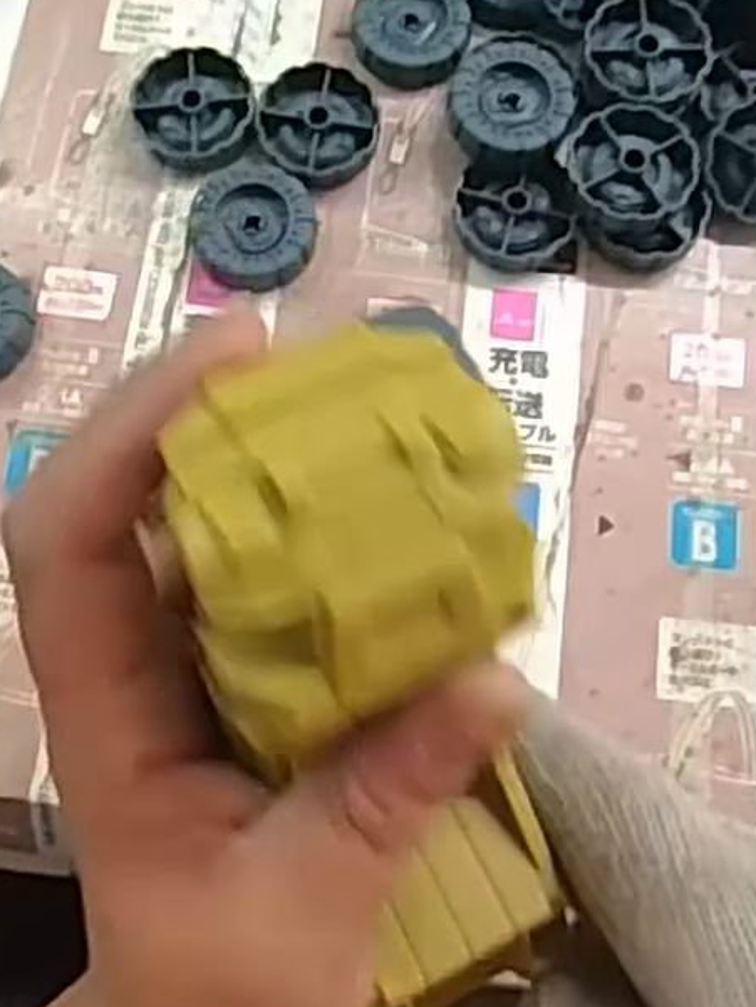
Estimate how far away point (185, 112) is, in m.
0.379
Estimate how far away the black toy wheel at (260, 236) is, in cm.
37.7
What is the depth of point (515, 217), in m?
0.372
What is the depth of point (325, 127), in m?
0.384
